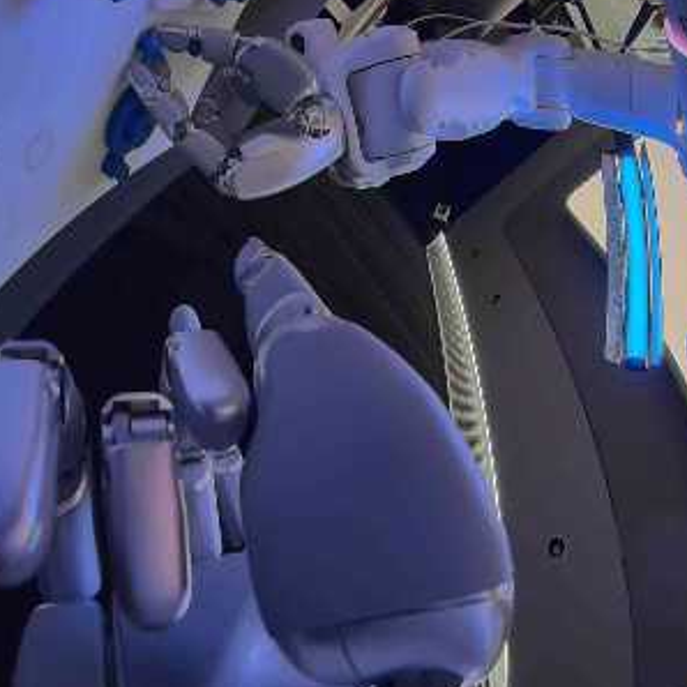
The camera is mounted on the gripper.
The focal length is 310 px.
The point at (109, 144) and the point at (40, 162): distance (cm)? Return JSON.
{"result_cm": 6.9}

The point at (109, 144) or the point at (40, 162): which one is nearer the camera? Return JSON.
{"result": "point at (40, 162)"}

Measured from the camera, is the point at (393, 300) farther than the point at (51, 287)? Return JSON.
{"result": true}

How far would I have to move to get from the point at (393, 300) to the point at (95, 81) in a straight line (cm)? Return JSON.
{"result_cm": 198.0}

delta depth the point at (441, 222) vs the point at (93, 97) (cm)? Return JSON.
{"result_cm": 320.6}

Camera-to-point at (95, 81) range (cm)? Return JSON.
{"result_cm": 13.3}

